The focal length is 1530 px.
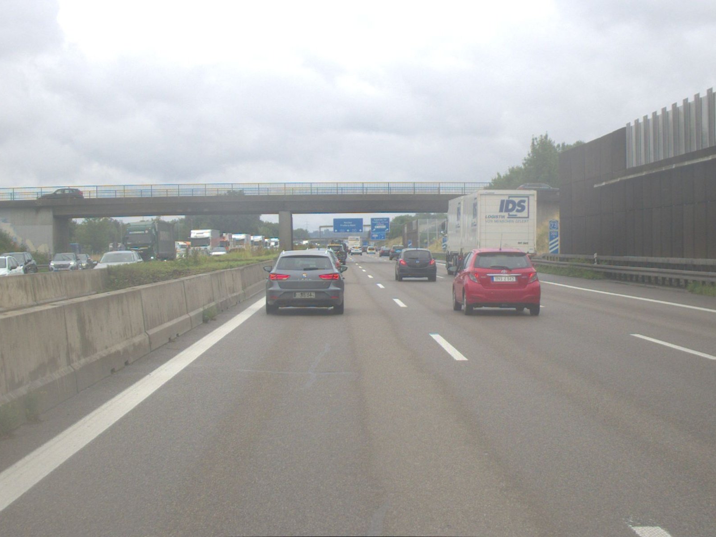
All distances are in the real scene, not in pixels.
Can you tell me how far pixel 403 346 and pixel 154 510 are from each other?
47.2 ft

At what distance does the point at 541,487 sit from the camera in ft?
31.7

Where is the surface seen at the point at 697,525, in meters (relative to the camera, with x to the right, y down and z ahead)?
(1.86, 1.40, 8.42)

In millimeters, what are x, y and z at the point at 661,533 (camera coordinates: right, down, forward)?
(1603, 1389, 8117)

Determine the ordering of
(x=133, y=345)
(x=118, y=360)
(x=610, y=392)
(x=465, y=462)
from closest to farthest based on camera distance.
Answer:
(x=465, y=462), (x=610, y=392), (x=118, y=360), (x=133, y=345)

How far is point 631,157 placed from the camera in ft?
246

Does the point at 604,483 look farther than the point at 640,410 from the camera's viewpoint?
No

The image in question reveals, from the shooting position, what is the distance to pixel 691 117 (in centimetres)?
6309

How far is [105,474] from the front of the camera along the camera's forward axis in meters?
10.2

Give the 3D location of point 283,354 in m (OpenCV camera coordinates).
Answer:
(-1.03, 1.18, 21.15)

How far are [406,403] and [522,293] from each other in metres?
17.6

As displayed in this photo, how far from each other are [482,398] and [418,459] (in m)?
4.61

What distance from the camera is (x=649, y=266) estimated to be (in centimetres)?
6414

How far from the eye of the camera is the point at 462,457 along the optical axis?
1111 centimetres

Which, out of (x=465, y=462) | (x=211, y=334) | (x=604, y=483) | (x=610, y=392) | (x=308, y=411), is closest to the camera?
(x=604, y=483)

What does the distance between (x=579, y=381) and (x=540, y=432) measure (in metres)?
4.90

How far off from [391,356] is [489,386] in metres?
4.37

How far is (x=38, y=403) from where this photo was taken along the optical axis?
1278cm

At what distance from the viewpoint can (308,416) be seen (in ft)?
45.1

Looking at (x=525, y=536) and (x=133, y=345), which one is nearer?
(x=525, y=536)

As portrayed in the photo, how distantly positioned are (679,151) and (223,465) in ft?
187

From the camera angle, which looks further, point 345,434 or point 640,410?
point 640,410

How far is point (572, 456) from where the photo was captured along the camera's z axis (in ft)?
36.9
